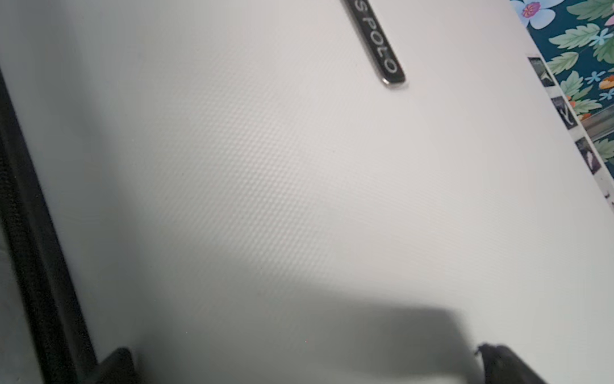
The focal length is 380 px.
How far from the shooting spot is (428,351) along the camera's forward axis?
9.2cm

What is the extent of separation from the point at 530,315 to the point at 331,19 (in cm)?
10.9

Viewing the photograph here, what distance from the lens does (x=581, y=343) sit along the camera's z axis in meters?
0.14

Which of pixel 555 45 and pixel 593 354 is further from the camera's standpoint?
pixel 555 45

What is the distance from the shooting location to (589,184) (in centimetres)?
20.3

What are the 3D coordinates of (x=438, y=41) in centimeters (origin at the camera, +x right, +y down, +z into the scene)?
(5.8, -6.3, 16.2)

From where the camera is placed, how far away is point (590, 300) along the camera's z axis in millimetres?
152

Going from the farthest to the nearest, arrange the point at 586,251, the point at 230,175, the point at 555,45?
the point at 555,45, the point at 586,251, the point at 230,175

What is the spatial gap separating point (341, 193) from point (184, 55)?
1.99 inches

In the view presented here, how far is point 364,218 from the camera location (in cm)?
9.6

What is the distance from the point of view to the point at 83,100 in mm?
94

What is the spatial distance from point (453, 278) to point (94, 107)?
10.2 centimetres

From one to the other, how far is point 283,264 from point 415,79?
0.285 feet

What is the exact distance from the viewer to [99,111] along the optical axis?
0.301 ft

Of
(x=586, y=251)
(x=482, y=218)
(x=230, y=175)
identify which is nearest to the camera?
(x=230, y=175)

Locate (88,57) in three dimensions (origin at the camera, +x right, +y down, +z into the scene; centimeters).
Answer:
(-5.4, -3.2, 9.3)

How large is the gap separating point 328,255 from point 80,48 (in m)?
0.08

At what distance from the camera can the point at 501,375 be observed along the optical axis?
0.09m

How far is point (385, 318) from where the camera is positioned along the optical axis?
0.09 m

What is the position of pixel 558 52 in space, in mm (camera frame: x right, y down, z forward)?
(411, -214, 593)

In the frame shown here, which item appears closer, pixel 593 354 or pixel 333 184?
pixel 333 184

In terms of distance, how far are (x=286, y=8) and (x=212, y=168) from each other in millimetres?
54

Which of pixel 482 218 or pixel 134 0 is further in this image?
pixel 482 218
